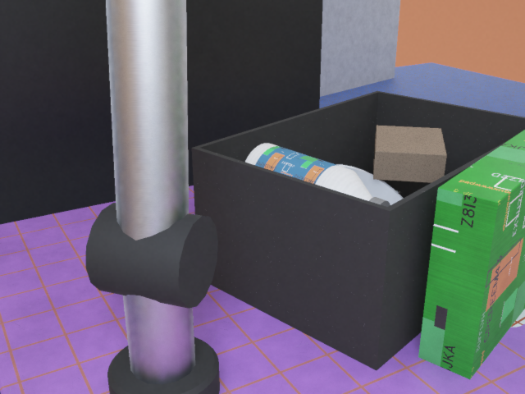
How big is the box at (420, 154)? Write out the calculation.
Physical span ≈ 8.7 cm
Endpoints: (374, 152), (446, 156)
Span in the image = √((446 − 374)² + (156 − 152)²) = 72 px
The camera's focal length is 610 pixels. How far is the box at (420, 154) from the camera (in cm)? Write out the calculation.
Distance = focal length × physical span / span in the image = 610 × 8.7 / 72 = 73.7 cm
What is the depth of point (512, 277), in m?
0.608
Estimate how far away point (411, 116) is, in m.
0.910
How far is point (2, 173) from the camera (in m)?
1.123
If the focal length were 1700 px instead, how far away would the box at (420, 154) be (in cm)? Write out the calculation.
Distance = focal length × physical span / span in the image = 1700 × 8.7 / 72 = 205.4 cm
